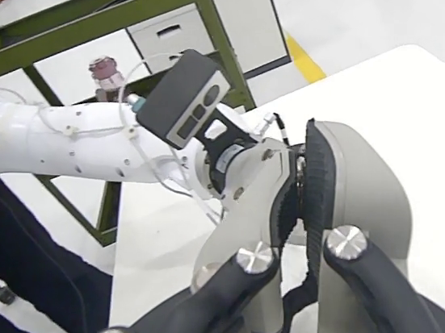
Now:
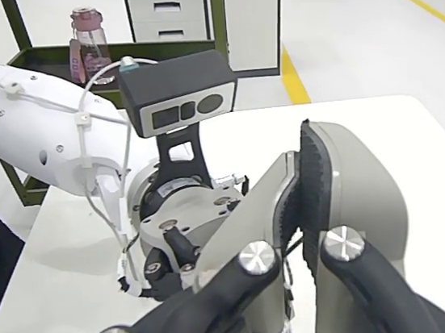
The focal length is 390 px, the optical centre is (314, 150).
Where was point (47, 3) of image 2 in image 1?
[65, 65]
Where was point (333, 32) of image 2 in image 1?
[330, 4]
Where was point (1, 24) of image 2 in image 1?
[32, 95]
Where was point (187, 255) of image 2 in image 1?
hidden
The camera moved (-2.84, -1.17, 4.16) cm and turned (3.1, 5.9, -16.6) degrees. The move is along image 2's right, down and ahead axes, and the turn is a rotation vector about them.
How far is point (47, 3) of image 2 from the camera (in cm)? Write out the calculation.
Same point in image 1: (65, 65)
Lens distortion: too large to triangulate
Depth ≈ 301.3 cm
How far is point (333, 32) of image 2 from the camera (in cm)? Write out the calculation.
Same point in image 1: (330, 4)
Lens distortion: small
Corrected for the turn = (330, 4) rotated by (-3.1, -5.9, 16.6) degrees = (328, 33)
Parallax in x = 328 − 333 = -5 px, too small to triangulate
Depth ≈ 274.3 cm
